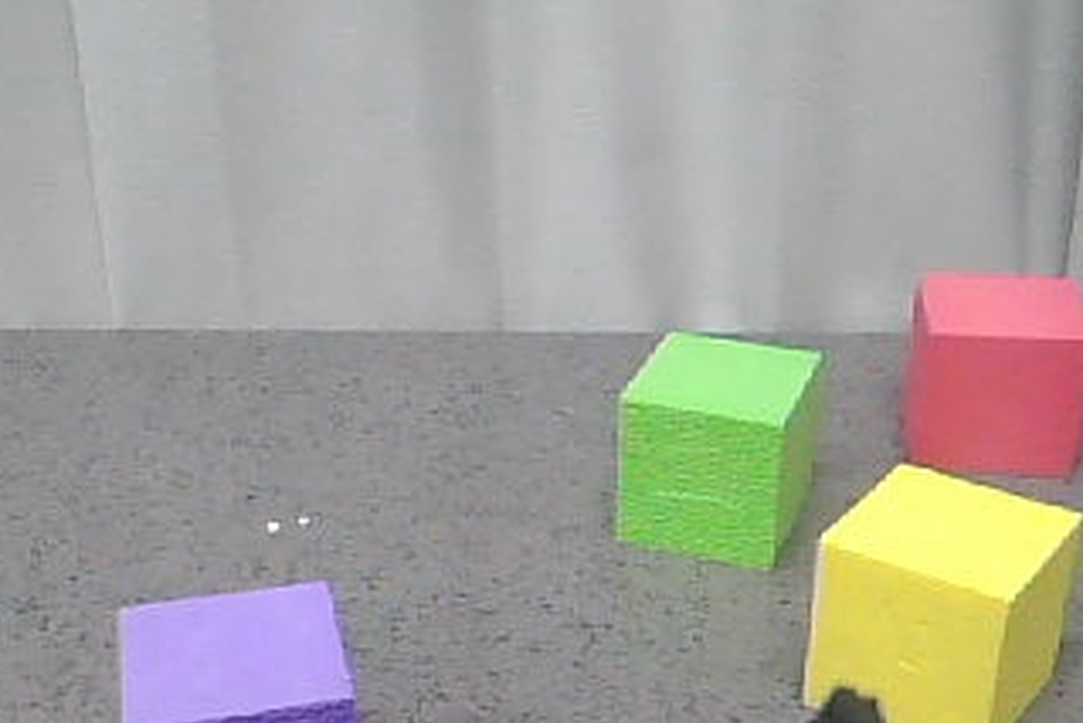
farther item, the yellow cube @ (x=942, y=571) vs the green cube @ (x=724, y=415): The green cube.
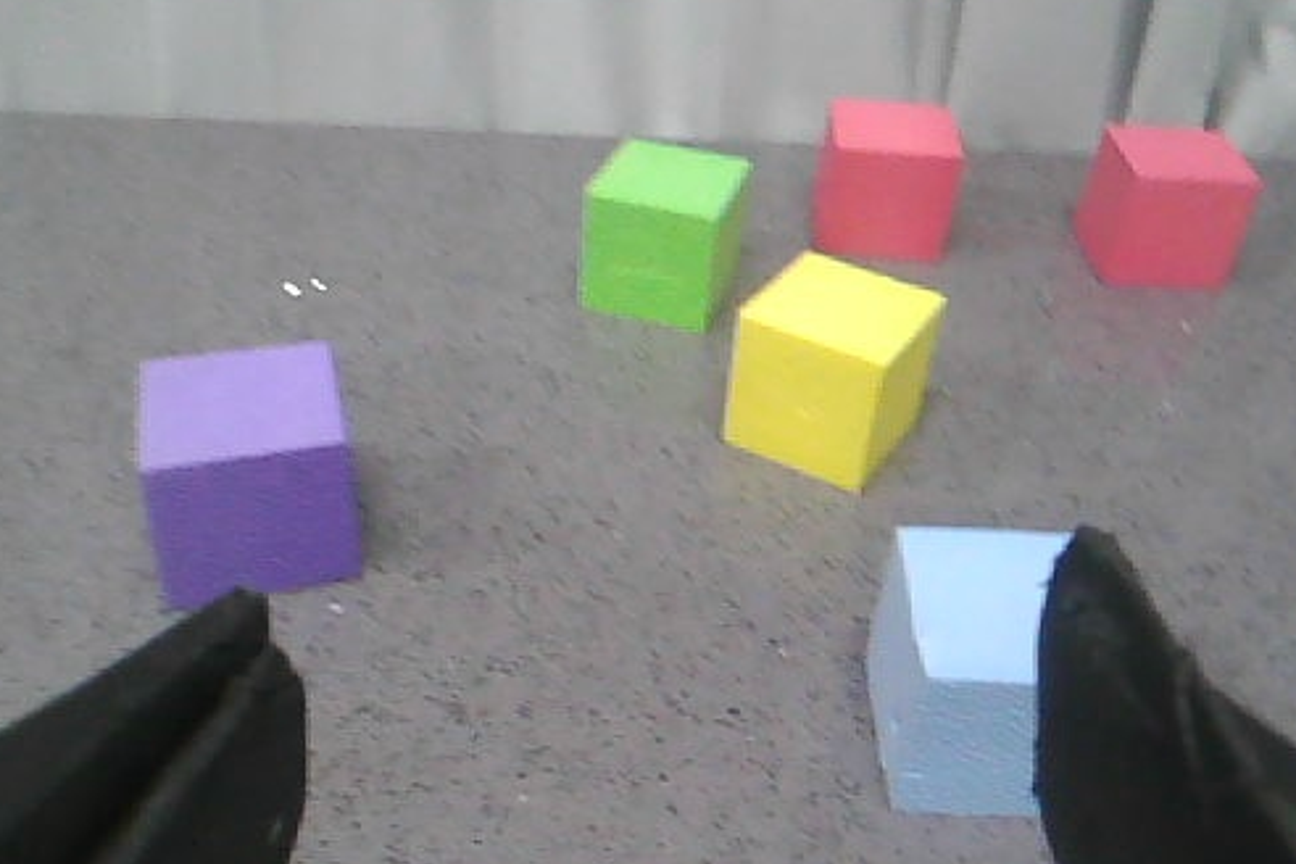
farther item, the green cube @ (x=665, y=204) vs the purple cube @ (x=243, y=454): The green cube.
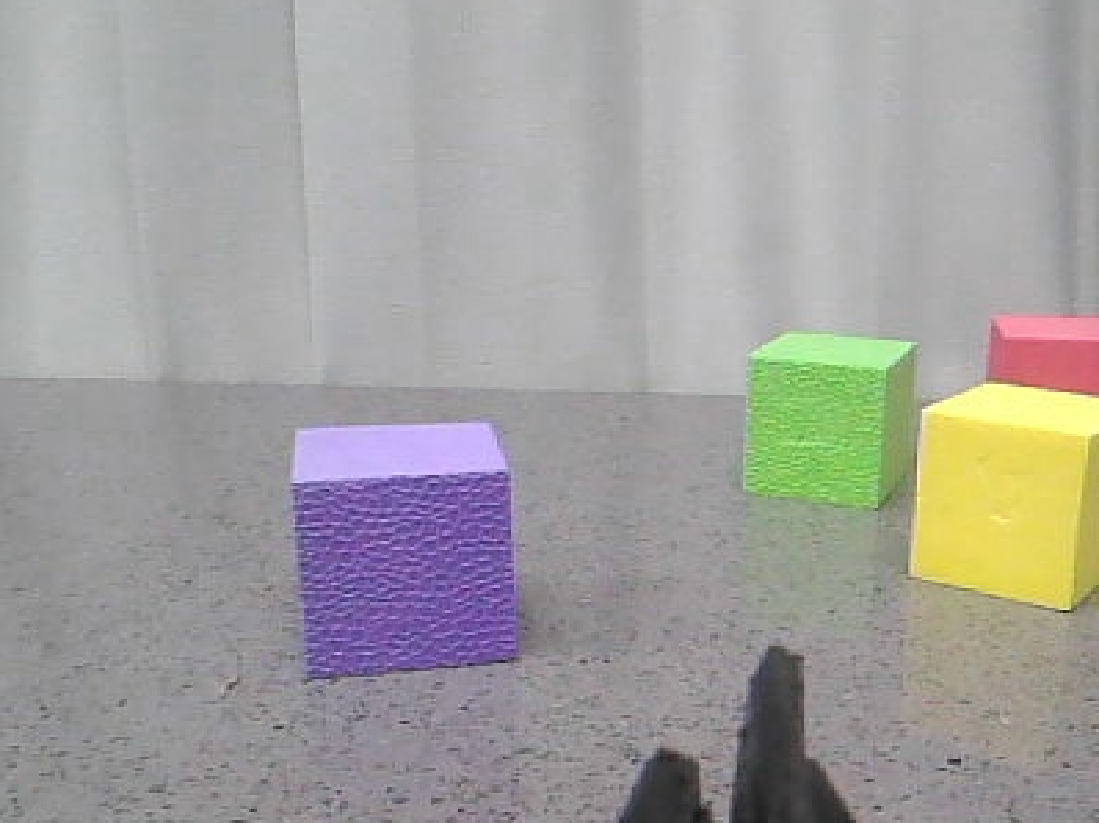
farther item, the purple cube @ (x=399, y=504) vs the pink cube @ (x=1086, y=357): The pink cube.
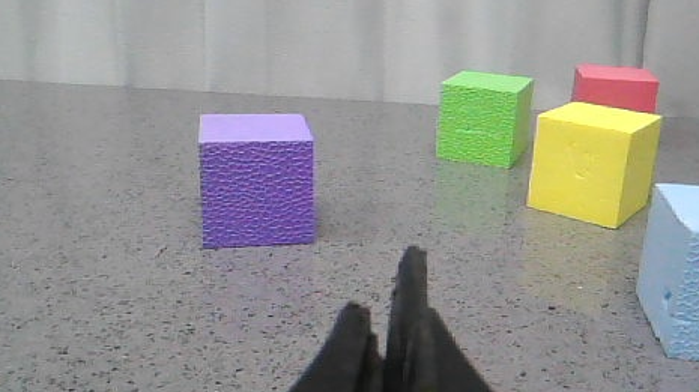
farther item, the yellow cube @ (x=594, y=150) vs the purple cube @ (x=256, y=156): The yellow cube.
